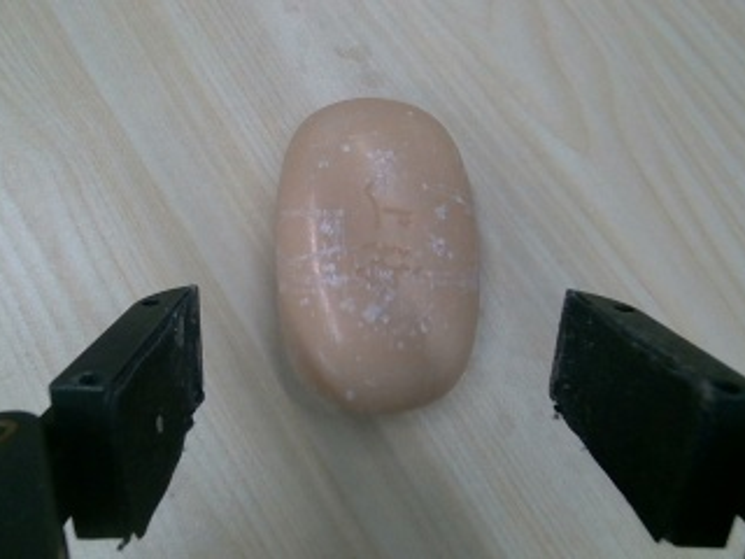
To grasp the peach oval soap bar at <375, 250>, the gripper must open about six centimetres.
Measured from the camera, the peach oval soap bar at <375, 250> is fourteen centimetres away.
The longest side of the peach oval soap bar at <375, 250> is approximately nine centimetres.
